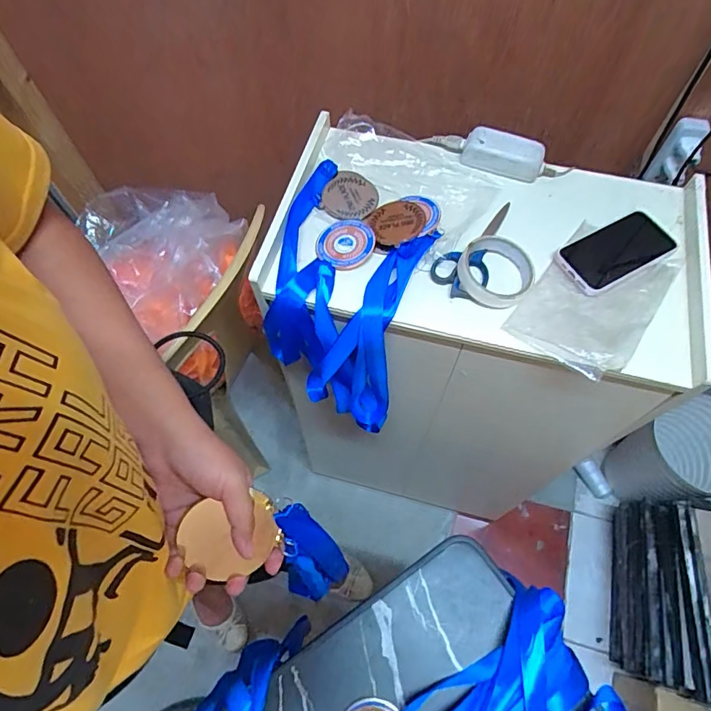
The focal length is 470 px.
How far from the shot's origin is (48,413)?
23.1 centimetres

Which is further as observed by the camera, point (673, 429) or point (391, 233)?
point (673, 429)

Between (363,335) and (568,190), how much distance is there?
362mm

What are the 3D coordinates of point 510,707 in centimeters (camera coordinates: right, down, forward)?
(15.6, 35.3, 47.7)

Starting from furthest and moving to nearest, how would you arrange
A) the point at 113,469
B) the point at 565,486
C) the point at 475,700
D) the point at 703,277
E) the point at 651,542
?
the point at 565,486 > the point at 651,542 > the point at 703,277 > the point at 475,700 > the point at 113,469

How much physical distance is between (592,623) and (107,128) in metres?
1.71

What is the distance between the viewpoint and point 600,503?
1251 millimetres

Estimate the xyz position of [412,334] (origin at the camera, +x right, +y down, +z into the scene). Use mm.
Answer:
(69, -26, 572)

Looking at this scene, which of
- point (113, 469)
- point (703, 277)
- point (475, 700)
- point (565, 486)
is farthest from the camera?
point (565, 486)

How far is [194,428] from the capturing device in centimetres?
36.7

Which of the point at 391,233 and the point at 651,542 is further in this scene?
the point at 651,542

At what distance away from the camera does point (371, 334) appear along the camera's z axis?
577mm

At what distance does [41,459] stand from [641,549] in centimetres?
119.0

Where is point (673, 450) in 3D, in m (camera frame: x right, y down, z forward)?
(0.710, 0.212, 1.059)

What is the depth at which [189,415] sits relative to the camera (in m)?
0.37

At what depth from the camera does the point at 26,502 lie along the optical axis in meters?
0.23

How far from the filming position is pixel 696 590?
901mm

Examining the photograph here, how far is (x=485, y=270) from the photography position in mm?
593

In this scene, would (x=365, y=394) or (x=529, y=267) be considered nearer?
(x=529, y=267)

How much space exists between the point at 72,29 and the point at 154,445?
1152mm

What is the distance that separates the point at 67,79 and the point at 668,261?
1.33m

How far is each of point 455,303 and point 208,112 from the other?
876mm

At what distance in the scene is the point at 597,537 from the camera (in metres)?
1.22
